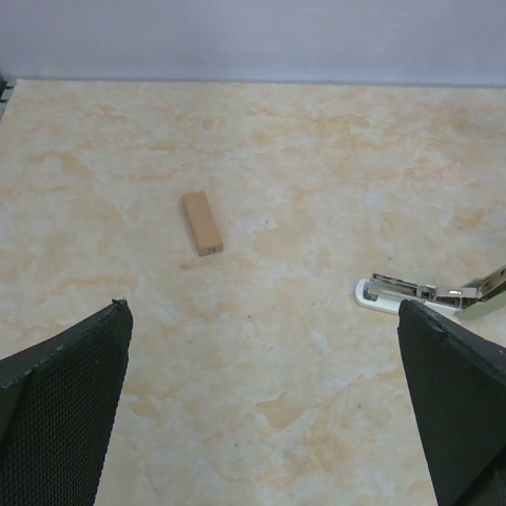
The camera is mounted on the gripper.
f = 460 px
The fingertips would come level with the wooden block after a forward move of 246 mm.
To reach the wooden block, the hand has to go left.
